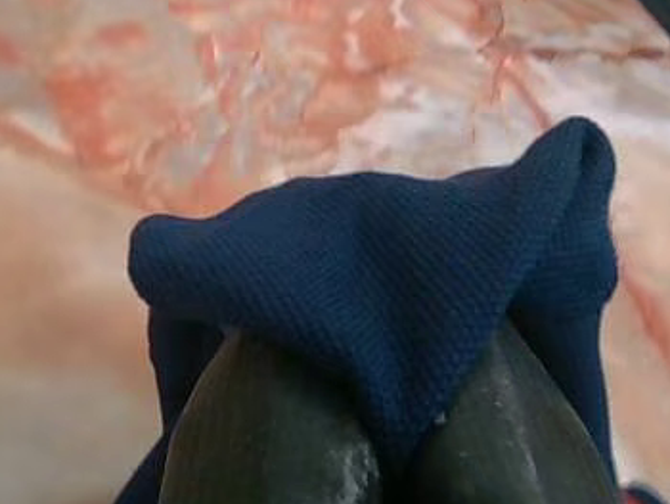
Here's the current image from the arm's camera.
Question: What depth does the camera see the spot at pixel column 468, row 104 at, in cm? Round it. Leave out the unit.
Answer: 36

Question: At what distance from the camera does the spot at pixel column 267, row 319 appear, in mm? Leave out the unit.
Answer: 65

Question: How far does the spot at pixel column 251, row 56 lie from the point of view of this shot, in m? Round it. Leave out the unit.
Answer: 0.34

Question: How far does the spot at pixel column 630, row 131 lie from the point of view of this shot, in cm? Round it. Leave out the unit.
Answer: 39

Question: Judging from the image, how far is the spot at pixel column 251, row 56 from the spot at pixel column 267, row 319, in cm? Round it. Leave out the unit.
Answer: 29

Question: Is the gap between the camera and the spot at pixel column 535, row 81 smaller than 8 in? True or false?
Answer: false

